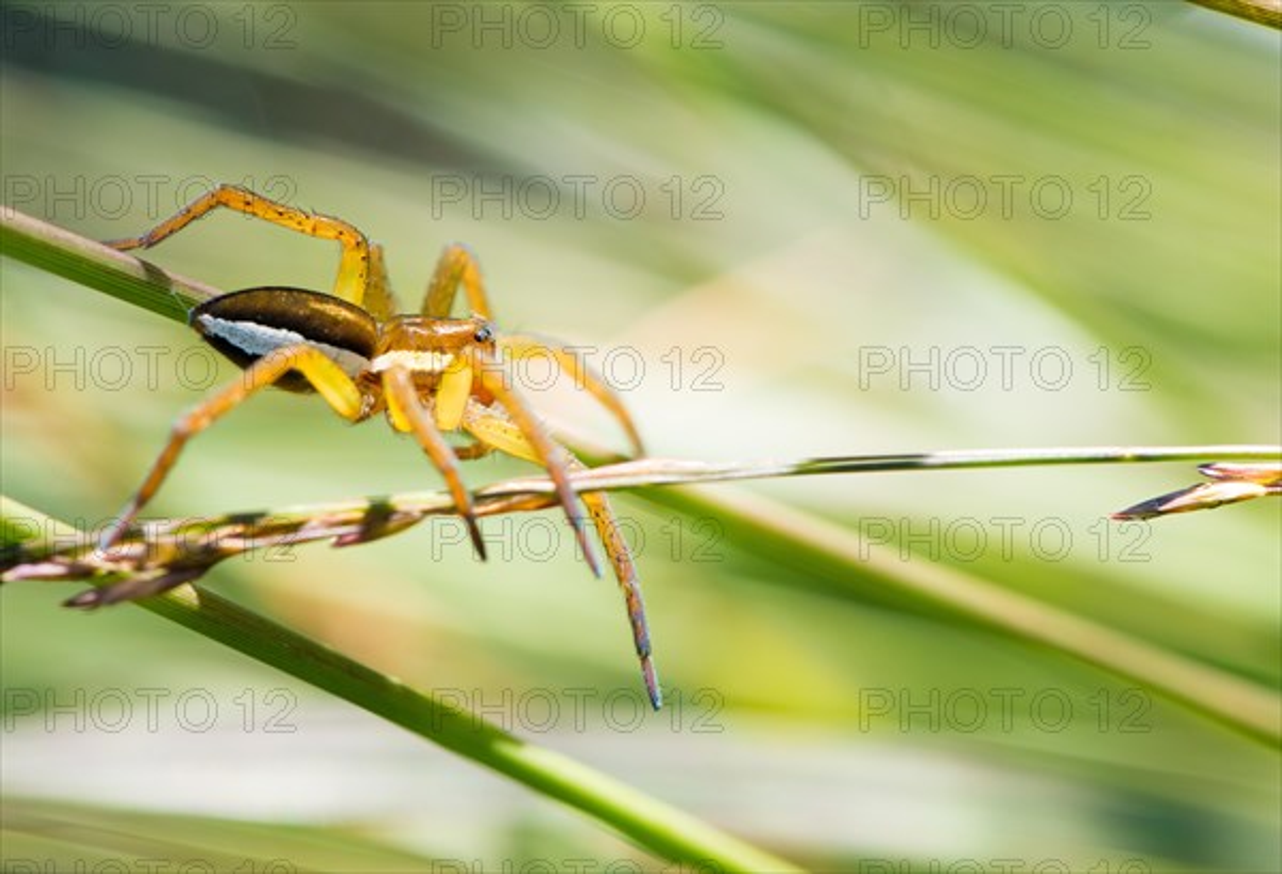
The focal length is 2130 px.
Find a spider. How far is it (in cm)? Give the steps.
Location: (392, 377)
Opposite edges: (114, 240), (631, 556)
Size in pixels = sqrt((631 - 114)**2 + (556 - 240)**2) = 606 px
True size ~ 3.0 cm
Depth = focal length * true size / size in pixels = 2130 * 3.0 / 606 = 10.5 cm
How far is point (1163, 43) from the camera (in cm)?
13.2
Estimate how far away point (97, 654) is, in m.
0.123
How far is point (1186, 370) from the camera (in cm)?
12.2
